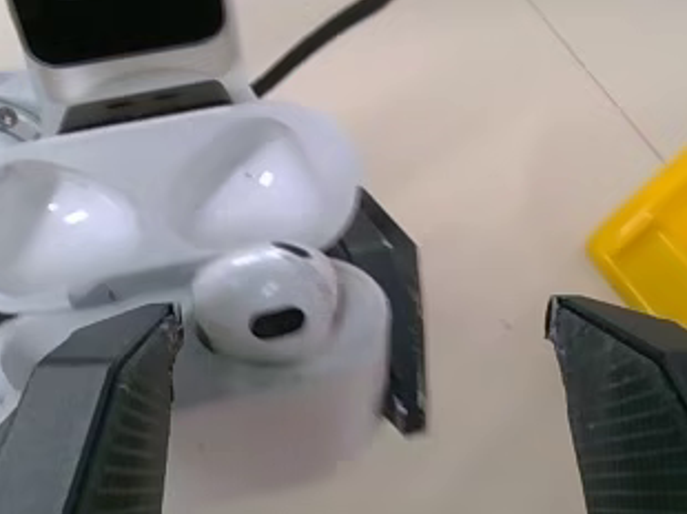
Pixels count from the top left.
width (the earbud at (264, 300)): 0.7 inches
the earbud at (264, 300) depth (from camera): 4.1 inches
